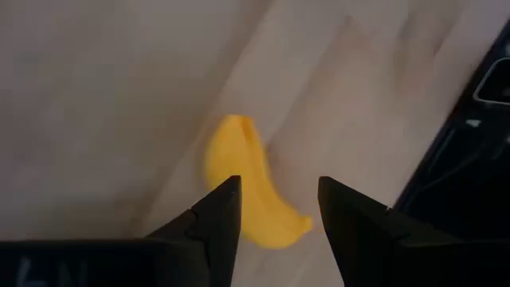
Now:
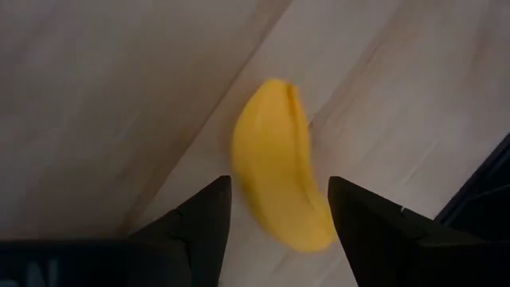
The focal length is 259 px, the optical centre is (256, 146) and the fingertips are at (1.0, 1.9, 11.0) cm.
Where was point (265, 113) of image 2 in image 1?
[227, 144]
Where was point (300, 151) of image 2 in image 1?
[258, 172]
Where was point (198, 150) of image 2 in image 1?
[179, 177]
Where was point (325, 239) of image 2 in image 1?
[292, 238]
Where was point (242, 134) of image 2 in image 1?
[211, 162]
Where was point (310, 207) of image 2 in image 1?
[274, 213]
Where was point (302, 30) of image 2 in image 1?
[253, 74]
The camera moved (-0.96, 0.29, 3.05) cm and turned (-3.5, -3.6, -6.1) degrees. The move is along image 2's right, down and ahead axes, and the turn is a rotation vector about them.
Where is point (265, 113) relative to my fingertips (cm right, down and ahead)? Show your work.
Match in image 1: (227, 144)
Lens distortion: small
With the camera's turn undone = (227, 144) rotated by (3.5, 3.6, 6.1) degrees = (245, 126)
Shift in x = 245 - 265 = -20 px
Pixels from centre = 245 - 256 = -11 px
Depth = (focal length * move right - pixels from centre * move ahead) / shift = (259 * (-0.96) - (-11) * 3.05) / (-20) = (-248.64 - (-33.55)) / (-20) = -215.09 / (-20) = 10.8 cm
Right of the camera = (x - centre x) * depth / focal length = (265 - 256) * 10.8 / 259 = 0.4 cm
Down from the camera = (y - centre y) * depth / focal length = (113 - 146) * 10.8 / 259 = -1.4 cm
Offset = (right, down, depth) - fingertips = (0.4, -1.4, 10.8) - (1.0, 1.9, 11.0) = (-0.6, -3.3, -0.2) cm
Is that point where the fingertips would close? no
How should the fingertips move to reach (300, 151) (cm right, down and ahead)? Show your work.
Match in image 1: (258, 172)
Lens distortion: small
With the camera's turn undone = (258, 172) rotated by (3.5, 3.6, 6.1) degrees = (272, 157)
Shift in x = 272 - 300 = -28 px
Pixels from centre = 272 - 256 = 16 px
Depth = (focal length * move right - pixels from centre * move ahead) / shift = (259 * (-0.96) - 16 * 3.05) / (-28) = (-248.64 - 48.8) / (-28) = -297.44 / (-28) = 10.6 cm
Right of the camera = (x - centre x) * depth / focal length = (300 - 256) * 10.6 / 259 = 1.8 cm
Down from the camera = (y - centre y) * depth / focal length = (151 - 146) * 10.6 / 259 = 0.2 cm
Offset = (right, down, depth) - fingertips = (1.8, 0.2, 10.6) - (1.0, 1.9, 11.0) = (0.8, -1.7, -0.4) cm
Is that point where the fingertips would close? maybe
